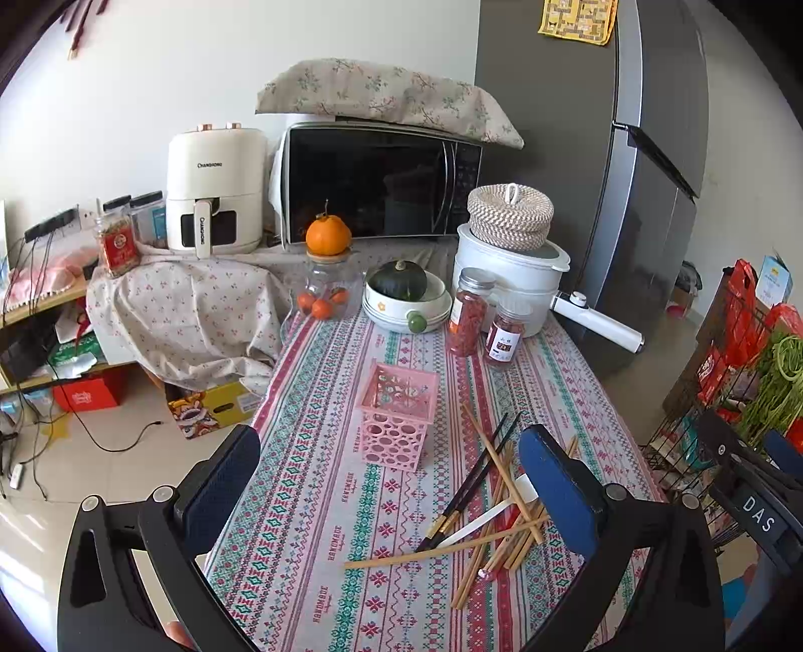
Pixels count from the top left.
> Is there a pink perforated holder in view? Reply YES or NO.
YES
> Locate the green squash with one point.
[404, 296]
